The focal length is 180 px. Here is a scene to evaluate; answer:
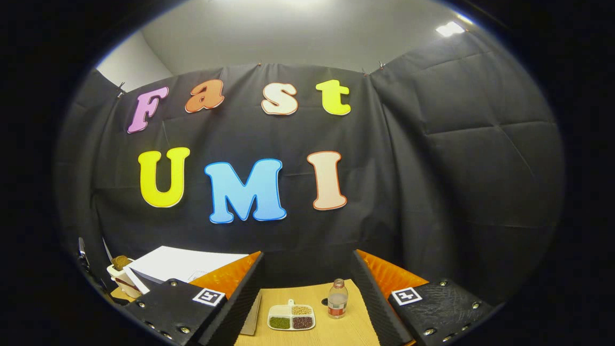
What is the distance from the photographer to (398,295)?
0.057 metres

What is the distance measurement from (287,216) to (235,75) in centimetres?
79.8

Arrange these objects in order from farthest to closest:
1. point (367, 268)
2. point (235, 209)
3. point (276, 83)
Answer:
point (276, 83), point (235, 209), point (367, 268)

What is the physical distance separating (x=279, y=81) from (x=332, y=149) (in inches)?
18.41

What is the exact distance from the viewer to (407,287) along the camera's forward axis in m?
0.068

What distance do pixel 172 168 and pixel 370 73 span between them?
106.6cm

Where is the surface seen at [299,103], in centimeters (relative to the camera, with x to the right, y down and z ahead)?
(-3.6, -35.7, 71.2)

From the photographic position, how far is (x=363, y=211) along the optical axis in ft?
2.162

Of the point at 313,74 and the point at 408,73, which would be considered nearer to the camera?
the point at 408,73

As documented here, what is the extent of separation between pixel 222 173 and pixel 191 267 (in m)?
0.408

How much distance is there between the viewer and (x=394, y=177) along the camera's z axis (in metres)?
0.596

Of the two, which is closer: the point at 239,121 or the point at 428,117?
the point at 428,117

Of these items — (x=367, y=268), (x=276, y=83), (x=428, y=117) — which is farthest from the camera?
(x=276, y=83)

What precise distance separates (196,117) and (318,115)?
0.548 meters

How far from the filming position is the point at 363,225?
0.650 metres

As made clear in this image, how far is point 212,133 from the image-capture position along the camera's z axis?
1.990ft

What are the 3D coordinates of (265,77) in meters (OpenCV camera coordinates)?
(-0.208, -0.539, 0.703)

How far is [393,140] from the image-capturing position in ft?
1.906

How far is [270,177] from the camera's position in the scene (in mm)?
643

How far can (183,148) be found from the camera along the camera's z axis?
0.562 meters

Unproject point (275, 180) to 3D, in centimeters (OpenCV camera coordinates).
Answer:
(-12.2, 3.3, 64.5)

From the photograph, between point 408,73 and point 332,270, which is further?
point 332,270

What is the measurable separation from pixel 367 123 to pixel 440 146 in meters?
0.368
